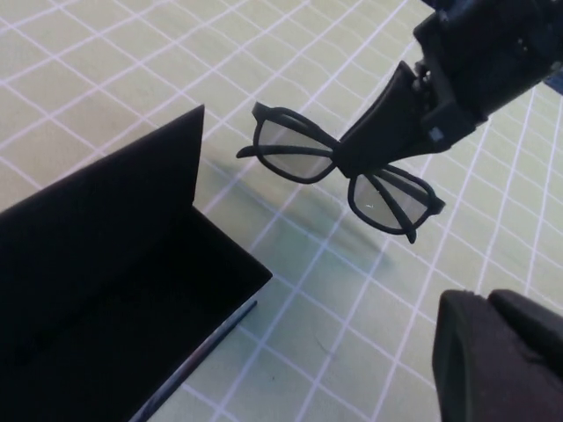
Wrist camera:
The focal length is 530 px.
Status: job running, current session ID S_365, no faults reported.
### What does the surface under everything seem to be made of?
Pale wood or wood-look laminate

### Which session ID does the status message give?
S_365

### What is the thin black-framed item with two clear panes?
A pair of glasses

### Camera-to-point at (362, 244) range, in millimetres? Tell me briefly.
Somewhere near 386 mm.

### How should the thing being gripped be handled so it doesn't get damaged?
Gently, without touching or squeezing the lenses

